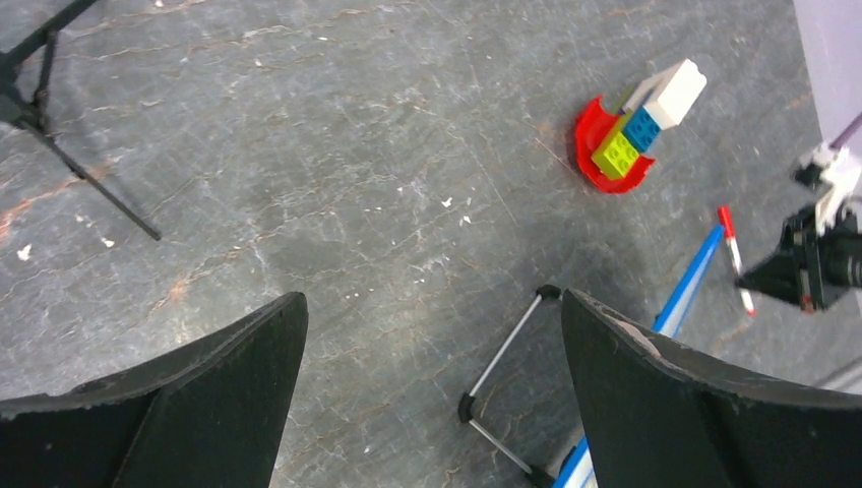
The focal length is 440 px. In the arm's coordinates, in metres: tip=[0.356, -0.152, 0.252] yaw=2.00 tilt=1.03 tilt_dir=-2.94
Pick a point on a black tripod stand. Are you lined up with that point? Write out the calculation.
Black tripod stand: at (22, 114)
Going straight down, the gripper lands at: (337, 295)
Gap right in the image: about -0.190 m
Gap up in the image: about 0.106 m
Image right, in the arm's axes = (cos(yaw), sin(yaw)) = (cos(2.00), sin(2.00)) = (-0.416, 0.909)
Image up, in the arm's axes = (-sin(yaw), cos(yaw)) = (-0.909, -0.416)
Move = gap right * image right + gap up * image up = -0.190 * (-0.416, 0.909) + 0.106 * (-0.909, -0.416) = (-0.017, -0.217) m
Target = tip + move = (0.356, -0.152) + (-0.017, -0.217) = (0.339, -0.369) m
Distance to move = sqrt((-0.017)^2 + (-0.217)^2) = 0.218 m
Lined up (within 0.02 m)? 0.218 >= 0.02, so no
